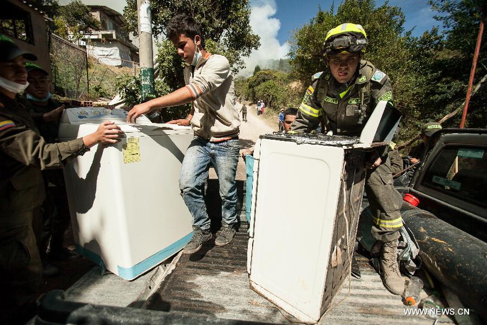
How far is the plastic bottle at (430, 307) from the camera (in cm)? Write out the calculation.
Edges: (425, 297), (436, 319)
True size ≈ 17.5 cm
Size in pixels = √((436 − 425)² + (319 − 297)²) = 25 px
Focal length ≈ 230 px
Depth = focal length × true size ÷ size in pixels = 230 × 17.5 ÷ 25 = 161.0 cm
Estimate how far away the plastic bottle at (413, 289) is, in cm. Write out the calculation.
Edges: (417, 276), (409, 305)
True size ≈ 22.7 cm
Size in pixels = √((417 − 409)² + (305 − 276)²) = 30 px
Depth = focal length × true size ÷ size in pixels = 230 × 22.7 ÷ 30 = 174.0 cm
